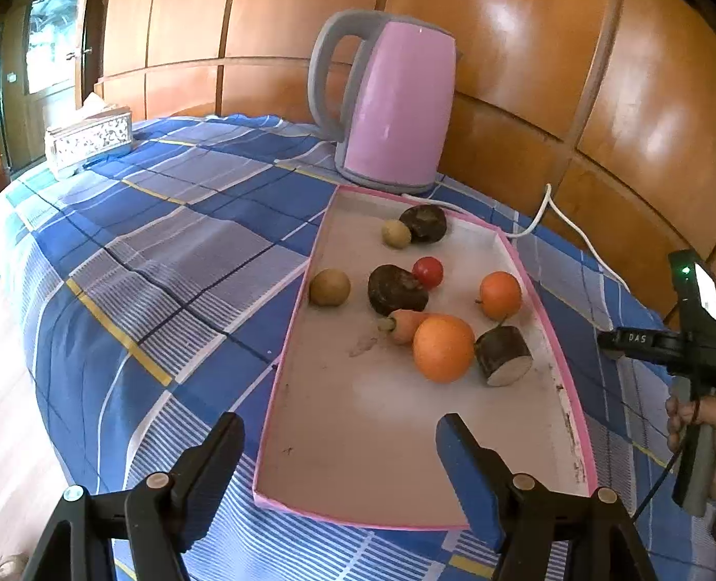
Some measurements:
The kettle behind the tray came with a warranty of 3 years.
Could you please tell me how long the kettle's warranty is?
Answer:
3 years
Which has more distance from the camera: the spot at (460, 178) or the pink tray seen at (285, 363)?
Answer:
The spot at (460, 178)
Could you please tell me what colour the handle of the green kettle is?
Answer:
The kettle is pink, not green; its handle is grey
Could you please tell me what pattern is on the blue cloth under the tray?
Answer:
A checked pattern with stripes
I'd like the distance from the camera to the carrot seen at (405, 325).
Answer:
194 mm
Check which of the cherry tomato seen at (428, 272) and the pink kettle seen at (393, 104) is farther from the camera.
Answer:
The pink kettle
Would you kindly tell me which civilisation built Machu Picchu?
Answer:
Machu Picchu was built by the Inca civilisation.
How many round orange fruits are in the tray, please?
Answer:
Two
